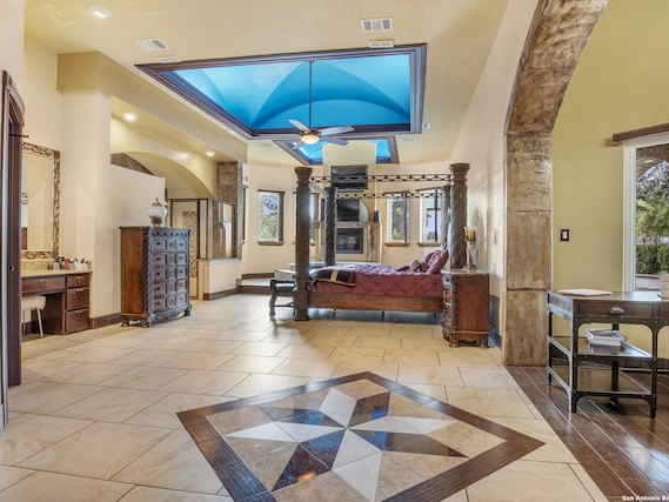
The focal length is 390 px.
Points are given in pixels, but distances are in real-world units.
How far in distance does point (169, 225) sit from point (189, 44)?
4.48 metres

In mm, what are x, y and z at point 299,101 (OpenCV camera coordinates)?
(-707, -3025, 7888)

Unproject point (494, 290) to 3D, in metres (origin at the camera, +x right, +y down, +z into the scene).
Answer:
(1.94, 0.48, 4.63)

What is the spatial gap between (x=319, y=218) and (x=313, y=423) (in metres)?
8.89

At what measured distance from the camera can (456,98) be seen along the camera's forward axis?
6.19 metres

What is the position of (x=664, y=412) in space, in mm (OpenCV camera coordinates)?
(2297, 1120, 2619)

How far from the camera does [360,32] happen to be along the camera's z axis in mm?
4489

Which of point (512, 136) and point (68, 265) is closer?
point (512, 136)

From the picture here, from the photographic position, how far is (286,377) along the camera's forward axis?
3343 millimetres

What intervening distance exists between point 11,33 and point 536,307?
4.57 metres

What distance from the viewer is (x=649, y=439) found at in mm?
2231

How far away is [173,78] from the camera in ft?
19.3

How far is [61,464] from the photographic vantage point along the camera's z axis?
2025 mm

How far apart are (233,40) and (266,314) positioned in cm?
395

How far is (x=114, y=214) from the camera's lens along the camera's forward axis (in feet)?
18.3

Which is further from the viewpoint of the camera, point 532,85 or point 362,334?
point 362,334

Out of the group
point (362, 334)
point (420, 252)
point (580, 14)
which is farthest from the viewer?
point (420, 252)

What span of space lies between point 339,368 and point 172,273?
3.54 metres

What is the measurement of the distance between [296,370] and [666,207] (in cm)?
409

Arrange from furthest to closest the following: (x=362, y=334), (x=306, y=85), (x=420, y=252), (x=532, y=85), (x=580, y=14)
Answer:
1. (x=420, y=252)
2. (x=306, y=85)
3. (x=362, y=334)
4. (x=532, y=85)
5. (x=580, y=14)

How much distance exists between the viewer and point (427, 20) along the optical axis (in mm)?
4142

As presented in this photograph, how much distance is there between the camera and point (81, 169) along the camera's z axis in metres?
5.23

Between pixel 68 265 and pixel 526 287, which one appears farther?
pixel 68 265
